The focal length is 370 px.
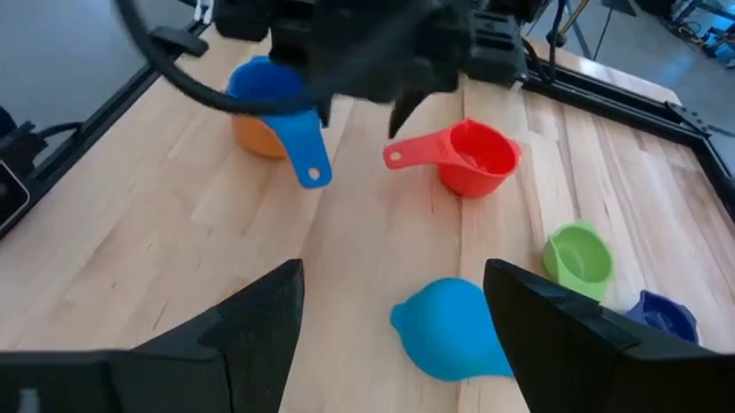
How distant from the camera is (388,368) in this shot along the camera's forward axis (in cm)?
26.9

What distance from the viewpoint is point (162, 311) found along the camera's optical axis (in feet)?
0.83

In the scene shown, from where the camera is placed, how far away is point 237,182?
1.080 ft

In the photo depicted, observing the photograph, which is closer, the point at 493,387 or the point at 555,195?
the point at 493,387

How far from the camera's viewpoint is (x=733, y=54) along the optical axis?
11.111 feet

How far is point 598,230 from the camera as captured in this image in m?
0.42

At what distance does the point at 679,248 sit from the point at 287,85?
1.573ft

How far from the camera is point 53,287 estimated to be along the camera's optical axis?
243mm

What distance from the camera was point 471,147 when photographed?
410 mm

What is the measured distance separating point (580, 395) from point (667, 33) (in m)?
4.86

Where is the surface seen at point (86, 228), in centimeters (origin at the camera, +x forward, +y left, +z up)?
(27.1, 20.4, -1.4)

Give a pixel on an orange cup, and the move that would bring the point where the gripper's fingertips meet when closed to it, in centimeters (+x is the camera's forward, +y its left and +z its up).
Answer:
[257, 131], offset (21.4, 10.4, 8.7)

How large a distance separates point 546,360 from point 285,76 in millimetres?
338

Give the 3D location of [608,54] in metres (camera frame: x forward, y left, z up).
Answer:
(2.890, -1.905, 1.217)

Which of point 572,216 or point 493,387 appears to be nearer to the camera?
point 493,387

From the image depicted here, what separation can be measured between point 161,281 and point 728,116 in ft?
12.66

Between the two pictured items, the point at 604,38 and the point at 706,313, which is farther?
the point at 604,38

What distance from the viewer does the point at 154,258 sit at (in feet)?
0.89
